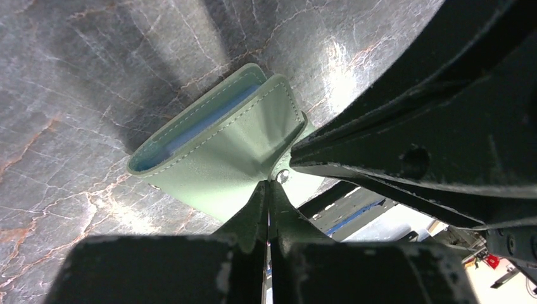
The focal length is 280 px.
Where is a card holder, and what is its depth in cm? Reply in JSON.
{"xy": [217, 150], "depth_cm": 12.5}
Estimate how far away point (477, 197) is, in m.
0.087
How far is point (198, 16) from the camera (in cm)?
9.9
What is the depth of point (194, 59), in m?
0.109
